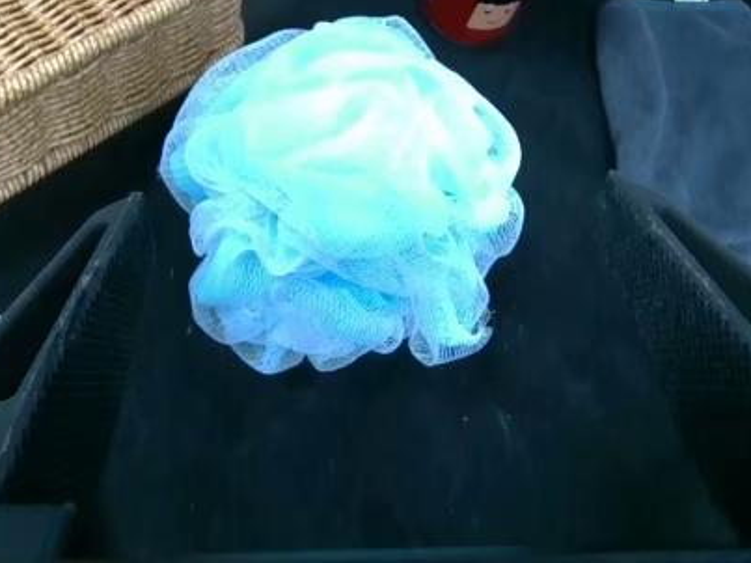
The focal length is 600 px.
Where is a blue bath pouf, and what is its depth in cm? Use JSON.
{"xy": [347, 191], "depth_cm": 19.6}
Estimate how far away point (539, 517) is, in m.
0.256
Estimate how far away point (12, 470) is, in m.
0.066
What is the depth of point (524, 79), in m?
0.347
